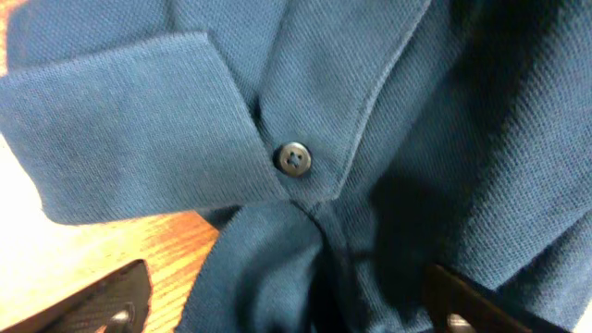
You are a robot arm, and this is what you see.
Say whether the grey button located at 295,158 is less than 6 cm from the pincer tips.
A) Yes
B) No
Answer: A
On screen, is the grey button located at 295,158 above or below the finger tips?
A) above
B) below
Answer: A
